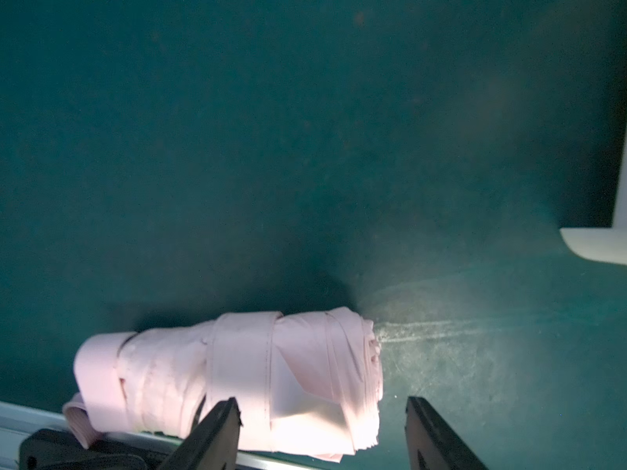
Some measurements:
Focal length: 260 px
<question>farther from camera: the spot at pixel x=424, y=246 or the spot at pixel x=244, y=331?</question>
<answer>the spot at pixel x=424, y=246</answer>
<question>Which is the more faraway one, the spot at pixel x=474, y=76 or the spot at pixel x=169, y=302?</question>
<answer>the spot at pixel x=169, y=302</answer>
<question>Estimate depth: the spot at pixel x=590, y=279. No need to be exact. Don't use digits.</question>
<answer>one hundred forty-three millimetres</answer>
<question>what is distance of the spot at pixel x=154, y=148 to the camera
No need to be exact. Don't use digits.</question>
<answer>one hundred fifty-seven millimetres</answer>
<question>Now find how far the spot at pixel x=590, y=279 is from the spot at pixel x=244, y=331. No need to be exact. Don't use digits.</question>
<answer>one hundred ninety-two millimetres</answer>
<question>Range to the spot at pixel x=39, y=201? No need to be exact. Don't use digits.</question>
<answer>one hundred sixty-five millimetres</answer>
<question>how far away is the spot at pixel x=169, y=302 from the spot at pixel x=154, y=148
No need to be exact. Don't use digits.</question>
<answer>eighty-six millimetres</answer>
